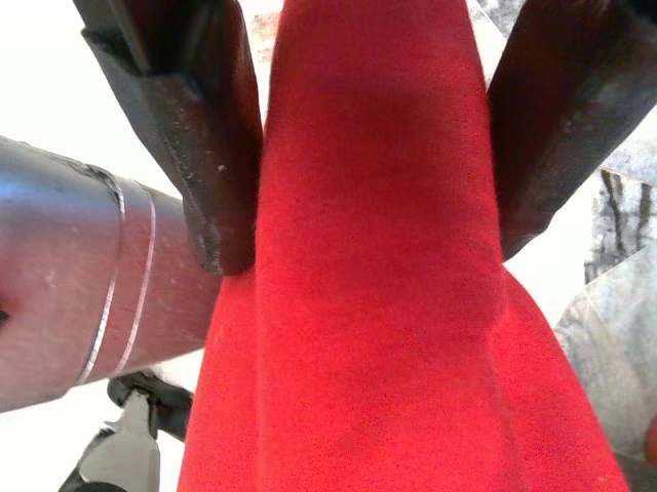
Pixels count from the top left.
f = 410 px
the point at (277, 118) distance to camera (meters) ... 0.07
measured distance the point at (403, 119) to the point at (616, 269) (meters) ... 0.78
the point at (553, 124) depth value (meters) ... 0.06
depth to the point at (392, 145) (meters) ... 0.06
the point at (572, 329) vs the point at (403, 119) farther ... point at (572, 329)
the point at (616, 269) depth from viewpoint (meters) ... 0.68
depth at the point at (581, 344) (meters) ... 0.68
